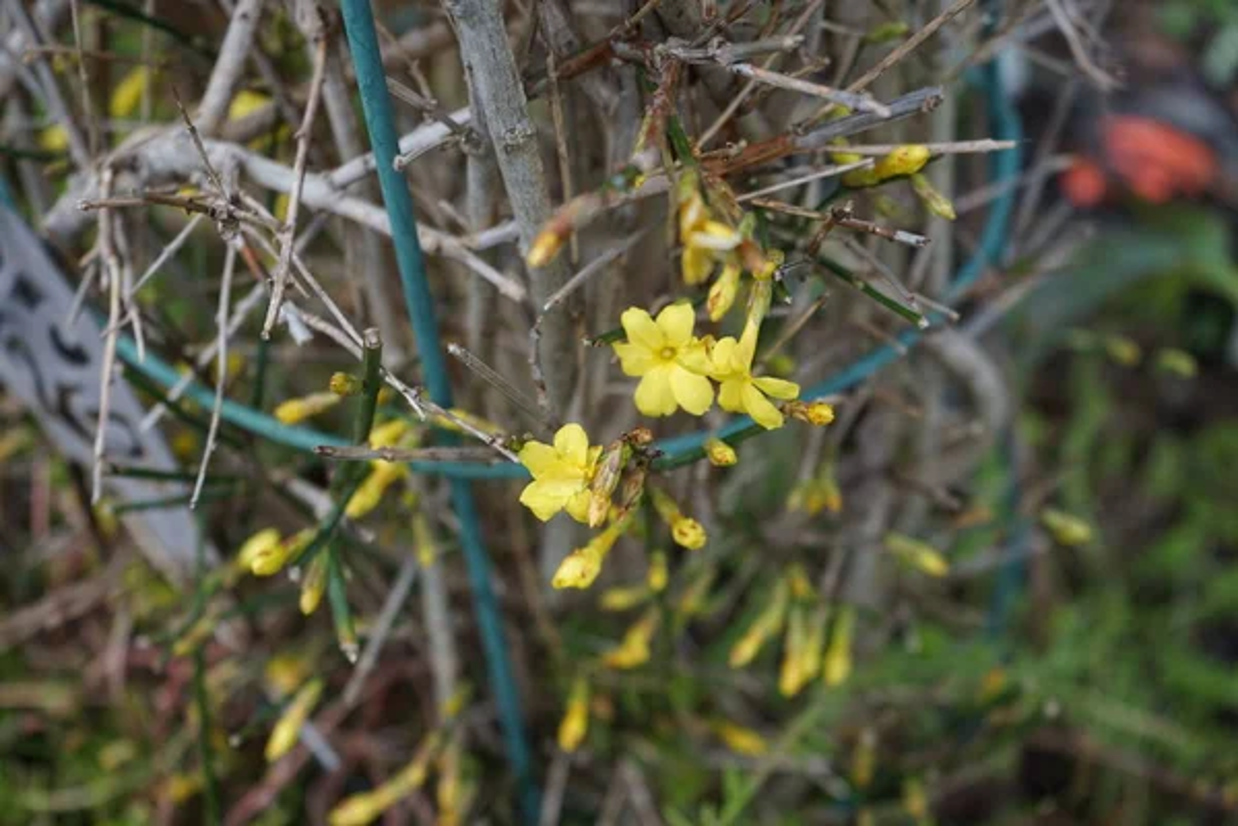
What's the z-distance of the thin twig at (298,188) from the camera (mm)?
372
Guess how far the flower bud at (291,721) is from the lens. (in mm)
461
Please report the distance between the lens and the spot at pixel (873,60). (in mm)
409
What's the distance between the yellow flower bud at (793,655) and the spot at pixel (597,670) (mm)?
58
